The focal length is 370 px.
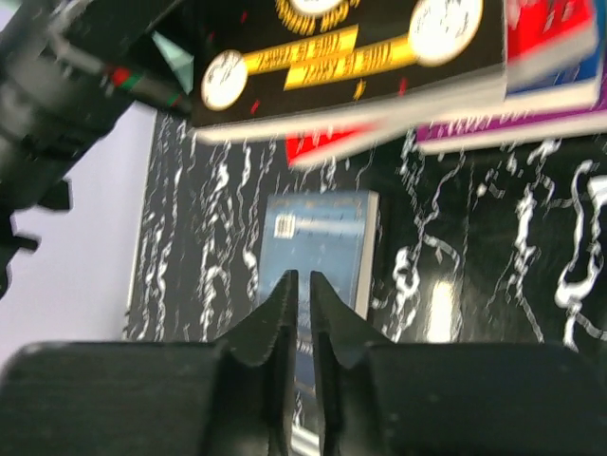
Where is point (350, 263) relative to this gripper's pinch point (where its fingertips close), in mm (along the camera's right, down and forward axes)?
(43, 11, 211)

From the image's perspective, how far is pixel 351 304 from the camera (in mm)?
350

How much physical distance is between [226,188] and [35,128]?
1.209 feet

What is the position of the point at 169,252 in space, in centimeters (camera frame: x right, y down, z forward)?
(-22.9, 3.3, 61.6)

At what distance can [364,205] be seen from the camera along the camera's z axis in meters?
0.36

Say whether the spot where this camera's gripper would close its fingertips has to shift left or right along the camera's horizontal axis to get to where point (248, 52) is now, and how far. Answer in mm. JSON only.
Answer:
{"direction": "left", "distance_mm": 23}

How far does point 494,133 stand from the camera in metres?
0.27

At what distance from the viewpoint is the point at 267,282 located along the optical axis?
43.4 cm

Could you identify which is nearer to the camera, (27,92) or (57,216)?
(27,92)

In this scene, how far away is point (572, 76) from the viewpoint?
8.43 inches

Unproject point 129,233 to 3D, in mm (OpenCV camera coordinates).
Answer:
(-346, 2, 719)

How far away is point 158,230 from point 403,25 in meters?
0.60

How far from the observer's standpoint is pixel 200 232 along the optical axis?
565mm

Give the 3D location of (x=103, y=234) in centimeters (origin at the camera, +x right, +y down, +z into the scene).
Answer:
(-40.2, 0.4, 72.9)

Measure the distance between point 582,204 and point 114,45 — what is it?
0.988 feet

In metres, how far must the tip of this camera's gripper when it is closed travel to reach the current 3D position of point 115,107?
0.12

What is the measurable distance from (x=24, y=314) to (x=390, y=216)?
653 mm

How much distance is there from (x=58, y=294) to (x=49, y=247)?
0.09m

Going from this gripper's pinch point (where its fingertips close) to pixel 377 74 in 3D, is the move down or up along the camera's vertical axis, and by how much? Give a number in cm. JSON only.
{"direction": "up", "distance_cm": 7.3}

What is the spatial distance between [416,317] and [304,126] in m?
0.24

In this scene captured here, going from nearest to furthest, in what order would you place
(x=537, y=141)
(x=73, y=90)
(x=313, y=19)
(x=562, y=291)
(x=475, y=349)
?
1. (x=475, y=349)
2. (x=313, y=19)
3. (x=73, y=90)
4. (x=562, y=291)
5. (x=537, y=141)

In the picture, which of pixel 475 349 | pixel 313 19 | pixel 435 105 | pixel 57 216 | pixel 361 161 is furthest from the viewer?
pixel 57 216

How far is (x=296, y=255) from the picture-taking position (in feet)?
1.34

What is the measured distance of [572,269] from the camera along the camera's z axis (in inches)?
10.36

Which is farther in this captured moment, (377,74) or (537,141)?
(537,141)

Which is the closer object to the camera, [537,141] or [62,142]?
[62,142]

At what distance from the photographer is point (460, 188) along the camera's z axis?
322 millimetres
